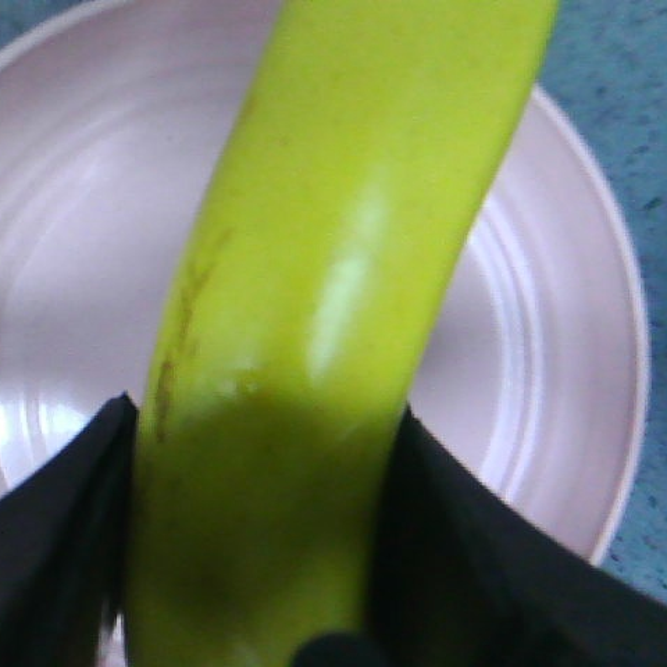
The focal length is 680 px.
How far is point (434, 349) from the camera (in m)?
0.191
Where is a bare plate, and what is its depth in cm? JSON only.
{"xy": [20, 236], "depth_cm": 16.8}
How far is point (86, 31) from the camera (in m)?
0.147
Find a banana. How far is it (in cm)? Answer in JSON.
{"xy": [366, 149], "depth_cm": 8.8}
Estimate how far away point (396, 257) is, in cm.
9.0
